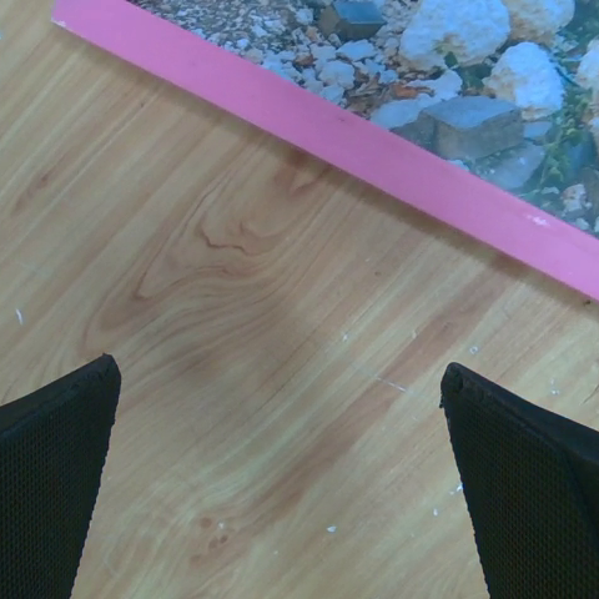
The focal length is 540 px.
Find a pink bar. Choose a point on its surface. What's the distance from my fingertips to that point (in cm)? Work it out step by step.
Where the fingertips would meet: at (277, 372), depth ≈ 14.9 cm
Pink bar: at (129, 31), depth ≈ 23.0 cm
Forward = object depth - fingertip depth = 23.0 - 14.9 = 8.1 cm
Right of the fingertips ≈ -6.4 cm
Down from the fingertips ≈ -13.6 cm
Straight-line distance = √(forward² + right² + down²) = √(8.1² + (-6.4)² + (-13.6)²) = 17.1 cm
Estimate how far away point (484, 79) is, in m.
0.22
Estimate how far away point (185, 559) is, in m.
0.25
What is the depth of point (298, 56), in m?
0.23
